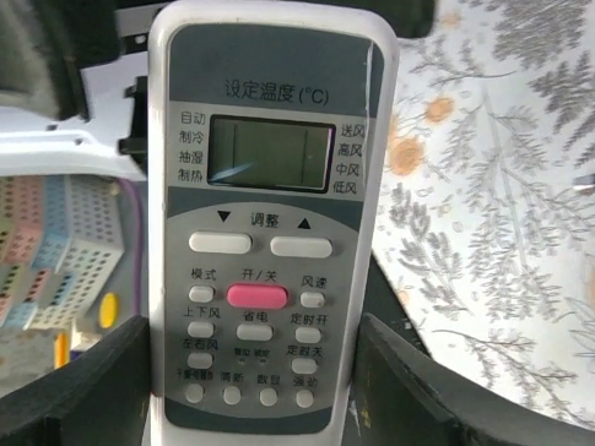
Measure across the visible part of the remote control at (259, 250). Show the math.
Physical size ≈ 5.2 cm
Opposite edges: (149, 245), (368, 256)
Apparent size = √((368 − 149)² + (256 − 245)²) = 219 px
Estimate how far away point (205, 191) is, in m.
0.12
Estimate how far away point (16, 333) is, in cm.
229.1
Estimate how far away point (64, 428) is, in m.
0.08
